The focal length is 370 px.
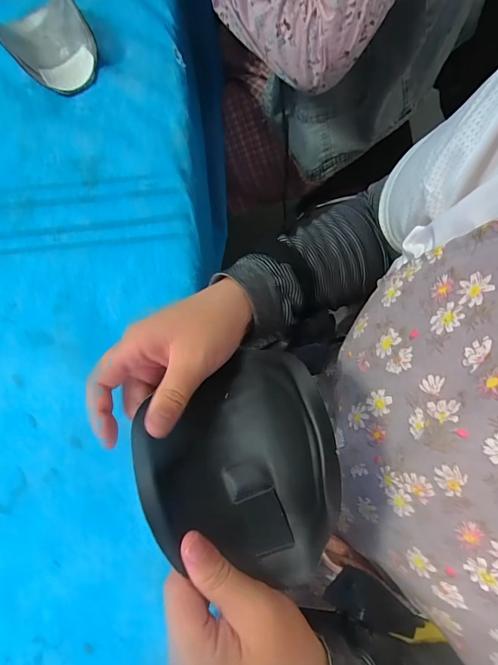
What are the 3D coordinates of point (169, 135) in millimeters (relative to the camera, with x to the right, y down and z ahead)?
(-89, -219, 432)

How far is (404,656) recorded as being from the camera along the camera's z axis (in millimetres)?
243

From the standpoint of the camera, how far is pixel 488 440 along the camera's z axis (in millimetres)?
193

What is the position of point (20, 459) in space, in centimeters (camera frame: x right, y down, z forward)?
(-20.3, 11.4, 32.0)

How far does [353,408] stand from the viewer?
0.275 metres

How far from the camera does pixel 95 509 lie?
0.310 m

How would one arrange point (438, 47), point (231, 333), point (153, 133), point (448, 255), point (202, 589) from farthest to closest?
point (438, 47)
point (153, 133)
point (231, 333)
point (448, 255)
point (202, 589)

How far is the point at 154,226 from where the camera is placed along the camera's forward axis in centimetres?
40.0

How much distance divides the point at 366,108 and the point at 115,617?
2.392ft

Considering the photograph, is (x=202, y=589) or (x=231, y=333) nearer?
(x=202, y=589)

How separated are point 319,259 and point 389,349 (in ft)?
0.394

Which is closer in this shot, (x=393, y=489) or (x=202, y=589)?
(x=202, y=589)

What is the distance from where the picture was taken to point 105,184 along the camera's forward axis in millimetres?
416

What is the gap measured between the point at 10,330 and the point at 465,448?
0.386 m

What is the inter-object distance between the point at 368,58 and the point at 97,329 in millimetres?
532

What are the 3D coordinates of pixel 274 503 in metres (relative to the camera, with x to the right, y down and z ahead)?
(0.015, 0.105, 0.222)

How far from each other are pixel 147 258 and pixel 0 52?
32.0 cm

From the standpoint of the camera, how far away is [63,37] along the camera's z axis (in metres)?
0.447

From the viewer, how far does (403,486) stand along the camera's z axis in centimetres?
23.2

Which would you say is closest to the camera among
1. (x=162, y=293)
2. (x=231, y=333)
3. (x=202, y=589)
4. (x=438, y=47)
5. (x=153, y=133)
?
(x=202, y=589)

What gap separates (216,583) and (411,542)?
0.417 feet

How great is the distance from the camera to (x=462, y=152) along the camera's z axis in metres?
0.227

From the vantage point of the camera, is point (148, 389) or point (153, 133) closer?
point (148, 389)
